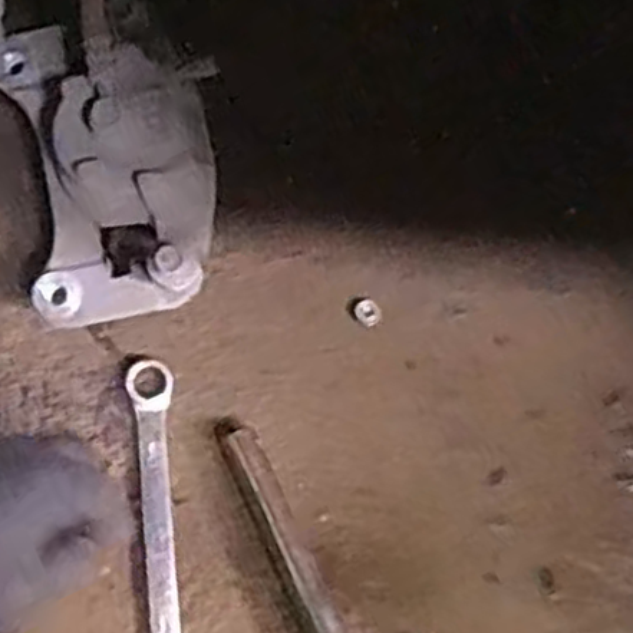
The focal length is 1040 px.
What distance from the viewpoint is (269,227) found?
0.625m

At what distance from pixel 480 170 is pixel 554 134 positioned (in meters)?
0.045

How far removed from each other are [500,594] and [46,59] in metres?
0.375

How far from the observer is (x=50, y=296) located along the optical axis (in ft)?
1.767

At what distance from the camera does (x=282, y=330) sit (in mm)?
601

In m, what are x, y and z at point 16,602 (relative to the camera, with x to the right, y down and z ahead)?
(-0.127, 0.122, 0.427)

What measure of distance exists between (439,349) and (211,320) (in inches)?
5.17

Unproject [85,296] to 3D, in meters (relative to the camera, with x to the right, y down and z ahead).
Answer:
(-0.123, -0.011, 0.540)

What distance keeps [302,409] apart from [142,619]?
0.471 feet

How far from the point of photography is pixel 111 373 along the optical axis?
57.5cm

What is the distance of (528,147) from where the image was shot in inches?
24.44

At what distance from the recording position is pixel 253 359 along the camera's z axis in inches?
23.30

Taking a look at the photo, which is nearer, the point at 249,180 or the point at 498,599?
the point at 498,599

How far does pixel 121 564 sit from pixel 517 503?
8.52 inches

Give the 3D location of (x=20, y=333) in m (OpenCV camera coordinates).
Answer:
(-0.168, 0.010, 0.573)

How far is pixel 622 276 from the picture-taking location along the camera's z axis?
2.025 ft

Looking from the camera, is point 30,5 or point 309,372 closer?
point 30,5

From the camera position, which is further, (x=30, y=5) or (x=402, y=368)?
(x=402, y=368)

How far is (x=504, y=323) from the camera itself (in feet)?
2.010

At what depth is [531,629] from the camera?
1.825ft

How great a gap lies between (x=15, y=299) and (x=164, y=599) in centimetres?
19.0
